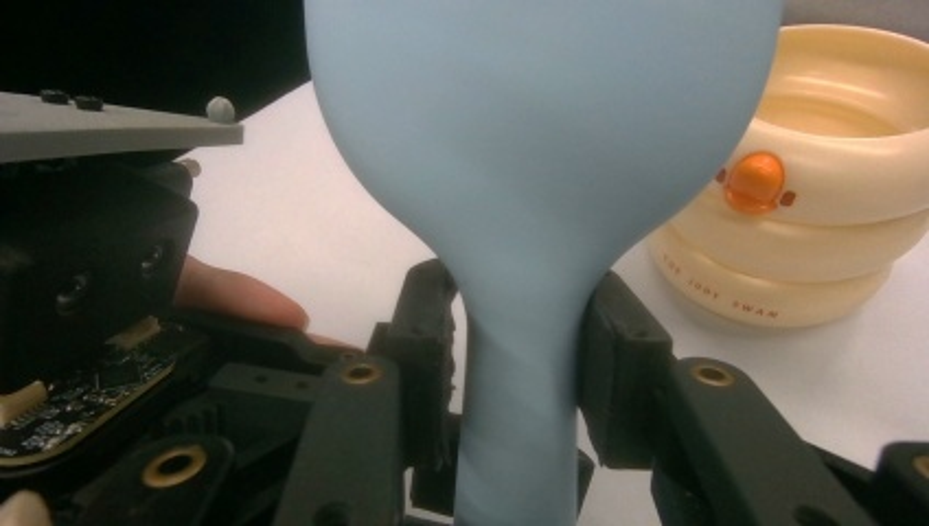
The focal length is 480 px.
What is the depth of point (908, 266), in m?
0.23
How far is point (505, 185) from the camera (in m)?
0.07
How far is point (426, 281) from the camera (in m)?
0.09
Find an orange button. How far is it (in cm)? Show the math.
Position in the image: (757, 185)
Edges: (754, 152), (754, 213)
Span in pixels = 213 − 152 = 61 px
True span ≈ 2.1 cm
Depth = focal length × true span / span in pixels = 480 × 2.1 / 61 = 16.5 cm
